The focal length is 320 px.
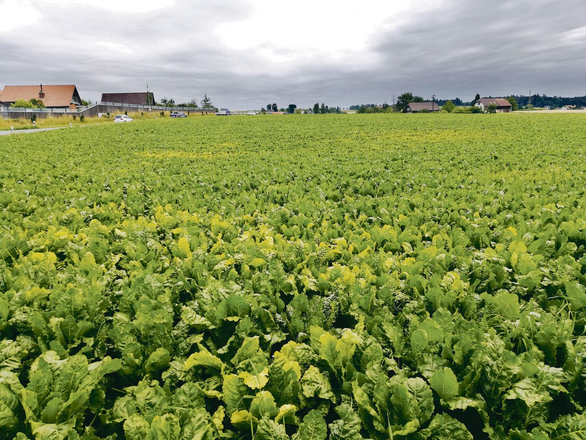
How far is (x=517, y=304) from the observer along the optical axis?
2.77 m

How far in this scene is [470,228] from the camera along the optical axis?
489cm

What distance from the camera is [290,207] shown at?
639 centimetres

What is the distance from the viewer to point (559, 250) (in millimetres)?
4062

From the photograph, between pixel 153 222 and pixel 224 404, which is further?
pixel 153 222

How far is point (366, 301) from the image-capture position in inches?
116

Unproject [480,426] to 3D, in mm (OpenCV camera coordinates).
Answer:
(1199, 1316, 2018)

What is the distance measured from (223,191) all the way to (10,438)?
684 centimetres

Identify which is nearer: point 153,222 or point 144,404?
point 144,404

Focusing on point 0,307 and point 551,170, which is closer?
point 0,307

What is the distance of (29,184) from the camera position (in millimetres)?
8742

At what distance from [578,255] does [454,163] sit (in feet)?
29.0

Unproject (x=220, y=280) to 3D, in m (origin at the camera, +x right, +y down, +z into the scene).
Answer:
(-0.78, 0.66, 3.44)

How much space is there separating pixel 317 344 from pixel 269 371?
0.46 meters

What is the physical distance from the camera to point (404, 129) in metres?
33.4

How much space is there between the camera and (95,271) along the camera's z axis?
354 cm

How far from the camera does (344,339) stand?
7.99 ft

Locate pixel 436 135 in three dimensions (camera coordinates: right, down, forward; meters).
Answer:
(11.91, -7.01, 26.25)

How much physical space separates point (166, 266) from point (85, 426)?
75.5 inches

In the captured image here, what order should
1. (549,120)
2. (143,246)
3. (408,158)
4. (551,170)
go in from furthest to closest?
(549,120), (408,158), (551,170), (143,246)

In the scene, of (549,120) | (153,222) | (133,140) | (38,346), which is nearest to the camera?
(38,346)

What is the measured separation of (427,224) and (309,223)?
1.91 metres

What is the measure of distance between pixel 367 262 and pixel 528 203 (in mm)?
4614
